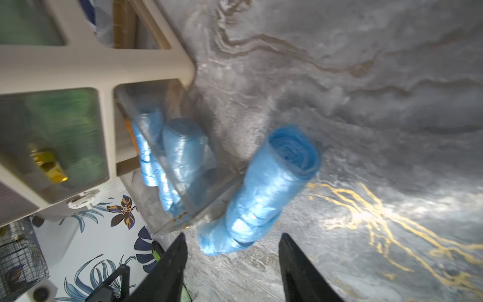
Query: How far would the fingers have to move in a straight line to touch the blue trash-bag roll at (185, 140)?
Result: Approx. 87 millimeters.
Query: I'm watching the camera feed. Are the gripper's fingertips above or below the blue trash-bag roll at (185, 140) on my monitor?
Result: Below.
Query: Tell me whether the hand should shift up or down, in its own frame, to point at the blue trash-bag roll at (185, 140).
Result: Up.
